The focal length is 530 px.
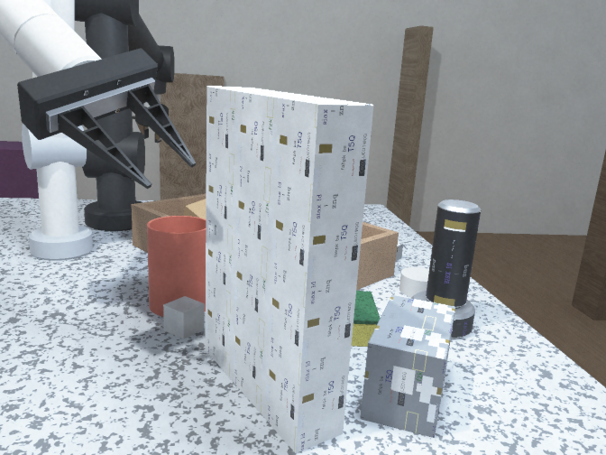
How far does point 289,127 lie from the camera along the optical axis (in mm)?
406

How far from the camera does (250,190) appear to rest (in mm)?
474

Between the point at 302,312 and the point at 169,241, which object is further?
the point at 169,241

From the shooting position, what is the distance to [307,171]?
1.284 feet

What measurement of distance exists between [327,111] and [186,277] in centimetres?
36.9

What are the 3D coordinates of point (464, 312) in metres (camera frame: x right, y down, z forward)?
(0.207, 0.109, 0.666)

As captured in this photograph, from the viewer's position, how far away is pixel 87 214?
3.341 feet

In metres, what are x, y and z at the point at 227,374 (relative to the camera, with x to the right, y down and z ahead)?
(-0.080, 0.156, 0.564)

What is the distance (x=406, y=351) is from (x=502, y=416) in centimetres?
14.0

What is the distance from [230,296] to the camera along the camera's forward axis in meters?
0.54

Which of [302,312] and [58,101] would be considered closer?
[302,312]

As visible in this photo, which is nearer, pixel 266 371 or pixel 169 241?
pixel 266 371

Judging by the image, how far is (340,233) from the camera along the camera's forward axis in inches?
16.33

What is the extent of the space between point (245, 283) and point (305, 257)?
0.11 m

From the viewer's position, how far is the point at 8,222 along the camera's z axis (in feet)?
3.38

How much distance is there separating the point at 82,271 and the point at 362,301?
0.44 metres

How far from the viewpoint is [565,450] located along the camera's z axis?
47.6 cm
